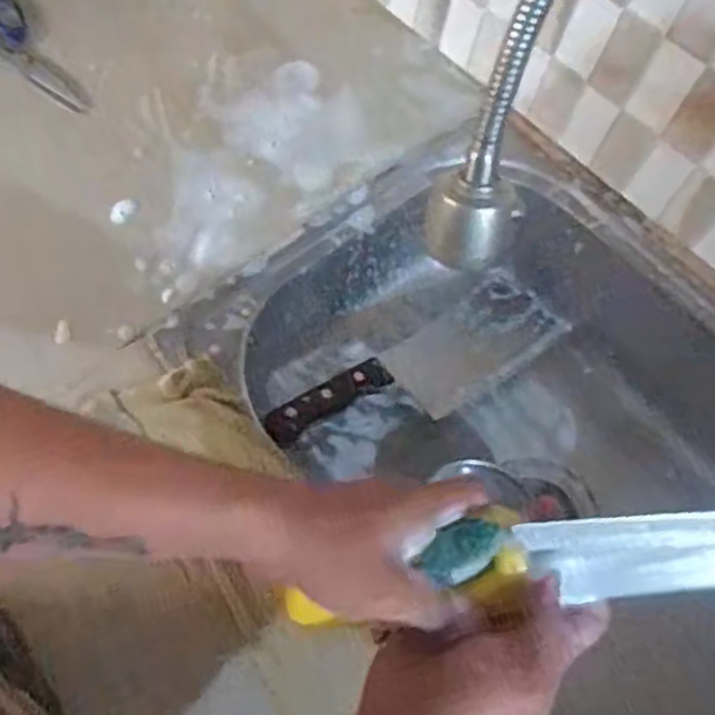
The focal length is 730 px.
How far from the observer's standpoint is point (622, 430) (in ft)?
2.400

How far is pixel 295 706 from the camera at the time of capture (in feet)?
1.597

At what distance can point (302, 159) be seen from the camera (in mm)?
656

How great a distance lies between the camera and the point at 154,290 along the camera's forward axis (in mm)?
592

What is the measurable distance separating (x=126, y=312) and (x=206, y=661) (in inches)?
10.48

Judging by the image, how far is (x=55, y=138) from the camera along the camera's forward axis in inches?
25.83

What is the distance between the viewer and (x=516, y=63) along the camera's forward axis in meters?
0.361

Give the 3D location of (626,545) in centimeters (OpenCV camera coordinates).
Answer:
(13.9, 9.6, 41.7)

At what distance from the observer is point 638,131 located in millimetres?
614

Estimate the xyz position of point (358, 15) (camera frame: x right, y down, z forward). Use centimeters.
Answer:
(-0.3, -36.5, 74.5)

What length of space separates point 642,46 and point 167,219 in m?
0.406

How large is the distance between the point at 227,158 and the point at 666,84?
0.365 meters

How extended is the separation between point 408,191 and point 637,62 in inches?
8.24

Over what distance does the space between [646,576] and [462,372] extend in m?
0.306

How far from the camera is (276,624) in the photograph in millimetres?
502

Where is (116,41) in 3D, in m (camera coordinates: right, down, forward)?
(-0.253, -0.331, 0.708)

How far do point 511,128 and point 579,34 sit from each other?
0.373 ft

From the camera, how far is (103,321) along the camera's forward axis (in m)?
0.575
